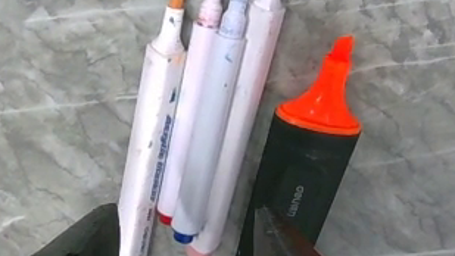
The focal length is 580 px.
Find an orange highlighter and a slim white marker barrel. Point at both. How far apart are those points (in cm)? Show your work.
Orange highlighter: pixel (315, 130), depth ≈ 17.4 cm
Slim white marker barrel: pixel (227, 49), depth ≈ 16.7 cm
Offset across the image ≈ 3.5 cm
Depth offset = 17.4 - 16.7 = 0.7 cm
Total distance = sqrt(offset across the image^2 + depth offset^2) = sqrt(3.5^2 + 0.7^2) = 3.6 cm
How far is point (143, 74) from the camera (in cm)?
17.9
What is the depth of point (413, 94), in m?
0.185
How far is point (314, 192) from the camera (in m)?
0.185
